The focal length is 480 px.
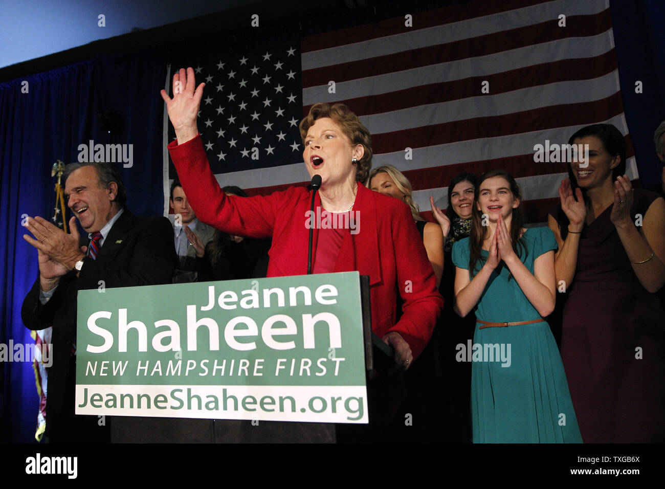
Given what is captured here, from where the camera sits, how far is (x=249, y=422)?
1.18 m

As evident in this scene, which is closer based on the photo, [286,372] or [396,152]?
[286,372]

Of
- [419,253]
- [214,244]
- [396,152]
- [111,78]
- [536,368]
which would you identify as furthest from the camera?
[111,78]

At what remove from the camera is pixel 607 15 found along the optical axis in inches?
136

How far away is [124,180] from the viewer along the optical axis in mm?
4738

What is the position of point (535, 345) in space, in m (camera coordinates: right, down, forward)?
(0.98, 0.49, 2.30)

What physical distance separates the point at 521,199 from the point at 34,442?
4847mm

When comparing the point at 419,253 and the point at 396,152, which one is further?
the point at 396,152

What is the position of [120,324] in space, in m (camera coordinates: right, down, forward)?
(-0.57, 0.22, 1.30)

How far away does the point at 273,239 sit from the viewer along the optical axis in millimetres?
1837

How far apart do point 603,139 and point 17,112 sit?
5.83m

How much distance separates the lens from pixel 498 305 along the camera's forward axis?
2412 mm

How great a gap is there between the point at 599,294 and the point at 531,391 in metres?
0.67

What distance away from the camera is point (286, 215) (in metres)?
1.85

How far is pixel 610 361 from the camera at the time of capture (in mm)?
2410

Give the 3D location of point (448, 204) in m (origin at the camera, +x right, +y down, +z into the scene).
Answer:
(0.80, -0.27, 3.29)

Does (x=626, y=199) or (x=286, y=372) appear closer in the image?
(x=286, y=372)

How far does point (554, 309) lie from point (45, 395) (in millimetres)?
4458

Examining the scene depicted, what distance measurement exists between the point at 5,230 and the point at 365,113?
420cm

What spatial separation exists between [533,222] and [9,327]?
5163mm

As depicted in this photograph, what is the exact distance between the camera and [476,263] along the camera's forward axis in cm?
254

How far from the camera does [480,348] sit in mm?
2387

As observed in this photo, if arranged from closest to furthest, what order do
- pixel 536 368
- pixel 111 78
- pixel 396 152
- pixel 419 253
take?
pixel 419 253 → pixel 536 368 → pixel 396 152 → pixel 111 78
